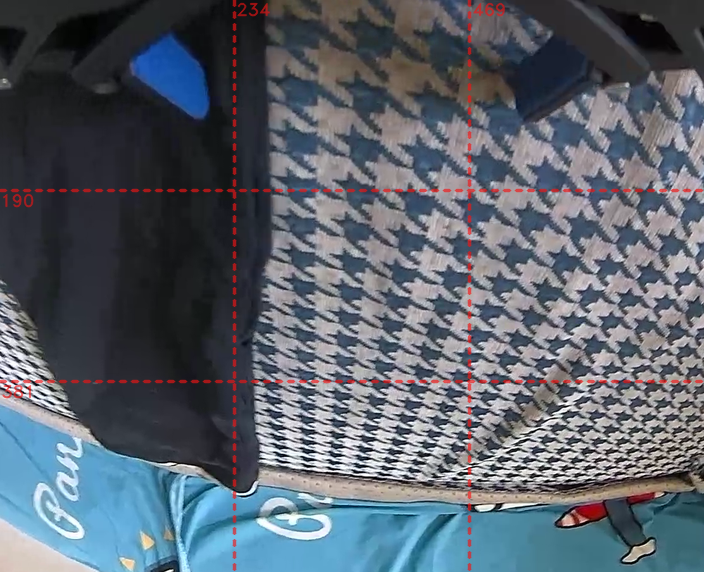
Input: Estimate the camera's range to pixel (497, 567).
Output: roughly 43.7 cm
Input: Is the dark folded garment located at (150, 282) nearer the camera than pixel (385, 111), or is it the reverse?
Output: pixel (385, 111)
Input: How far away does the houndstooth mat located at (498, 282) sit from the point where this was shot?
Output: roughly 21.8 cm
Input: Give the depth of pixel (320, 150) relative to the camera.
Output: roughly 17.4 cm
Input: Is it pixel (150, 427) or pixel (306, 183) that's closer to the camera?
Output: pixel (306, 183)
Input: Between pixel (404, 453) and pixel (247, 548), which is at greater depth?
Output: pixel (247, 548)
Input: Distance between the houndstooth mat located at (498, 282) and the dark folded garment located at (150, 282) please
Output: roughly 18.2 cm
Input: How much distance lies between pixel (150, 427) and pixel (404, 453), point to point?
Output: roughly 21.4 cm
